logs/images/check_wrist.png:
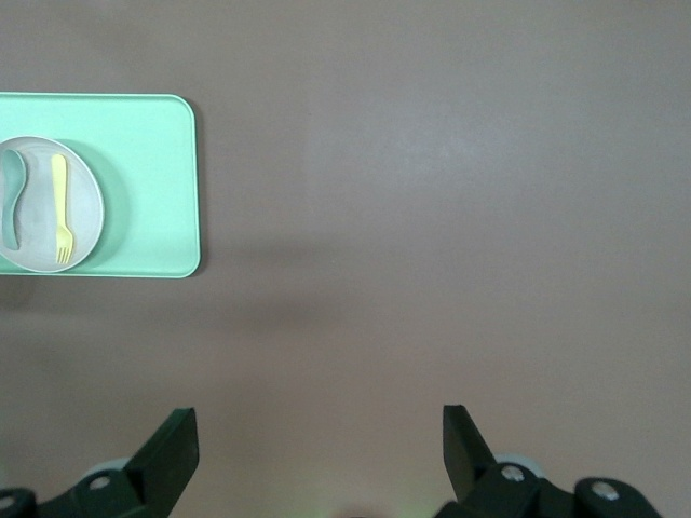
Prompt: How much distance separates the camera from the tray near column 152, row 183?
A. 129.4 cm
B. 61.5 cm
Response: B. 61.5 cm

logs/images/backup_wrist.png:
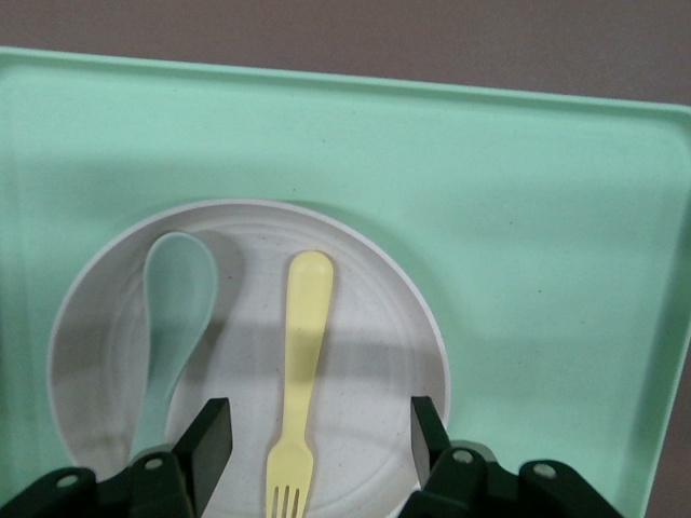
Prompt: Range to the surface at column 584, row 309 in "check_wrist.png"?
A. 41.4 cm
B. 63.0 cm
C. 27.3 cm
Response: B. 63.0 cm

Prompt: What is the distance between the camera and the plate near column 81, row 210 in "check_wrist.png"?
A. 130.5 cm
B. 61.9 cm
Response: B. 61.9 cm

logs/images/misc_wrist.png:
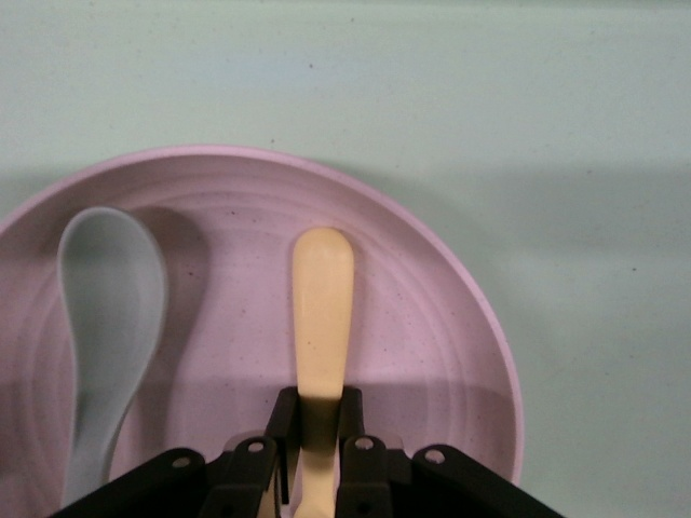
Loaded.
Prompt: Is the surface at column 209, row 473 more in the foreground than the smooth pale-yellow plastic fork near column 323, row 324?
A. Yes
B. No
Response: A. Yes

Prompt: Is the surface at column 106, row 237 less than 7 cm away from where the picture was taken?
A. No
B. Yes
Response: A. No

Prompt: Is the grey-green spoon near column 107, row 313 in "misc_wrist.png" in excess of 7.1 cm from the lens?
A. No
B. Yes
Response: B. Yes

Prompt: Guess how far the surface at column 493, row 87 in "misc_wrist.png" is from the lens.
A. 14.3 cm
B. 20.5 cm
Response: A. 14.3 cm

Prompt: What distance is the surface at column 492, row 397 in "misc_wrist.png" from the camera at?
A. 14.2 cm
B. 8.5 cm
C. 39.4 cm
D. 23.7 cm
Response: A. 14.2 cm

